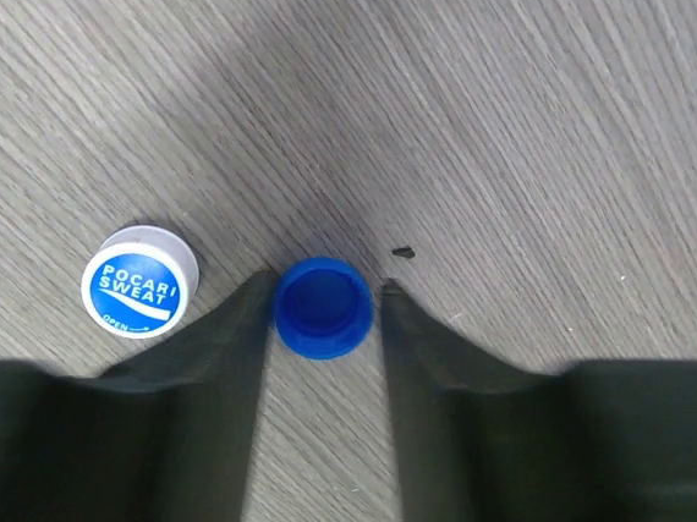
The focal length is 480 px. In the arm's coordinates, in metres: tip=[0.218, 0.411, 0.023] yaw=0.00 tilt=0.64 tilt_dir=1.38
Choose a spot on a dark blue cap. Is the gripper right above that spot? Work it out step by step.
Dark blue cap: at (324, 306)
Going straight down, the gripper lands at: (323, 285)
Error right in the image ≈ 0.000 m
Error up in the image ≈ -0.005 m
Image right, in the arm's axes = (cos(yaw), sin(yaw)) = (cos(0.00), sin(0.00)) = (1.000, 0.000)
Image up, in the arm's axes = (-sin(yaw), cos(yaw)) = (0.000, 1.000)
Move = error right × image right + error up × image up = 0.000 × (1.000, 0.000) + (-0.005) × (0.000, 1.000) = (0.000, -0.005) m
New position = tip + move = (0.218, 0.411) + (0.000, -0.005) = (0.218, 0.406) m
Distance to move = √(0.000² + (-0.005)²) = 0.005 m
Lined up (within 0.02 m)? 0.005 < 0.02, so yes
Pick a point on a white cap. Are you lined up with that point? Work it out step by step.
White cap: at (141, 280)
Going straight down, the gripper lands at: (323, 285)
Error right in the image ≈ -0.052 m
Error up in the image ≈ 0.008 m
Image right, in the arm's axes = (cos(yaw), sin(yaw)) = (cos(0.00), sin(0.00)) = (1.000, 0.000)
Image up, in the arm's axes = (-sin(yaw), cos(yaw)) = (0.000, 1.000)
Move = error right × image right + error up × image up = -0.052 × (1.000, 0.000) + 0.008 × (0.000, 1.000) = (-0.052, 0.008) m
New position = tip + move = (0.218, 0.411) + (-0.052, 0.008) = (0.166, 0.419) m
Distance to move = √((-0.052)² + 0.008²) = 0.053 m
Lined up (within 0.02 m)? 0.053 ≥ 0.02, so no
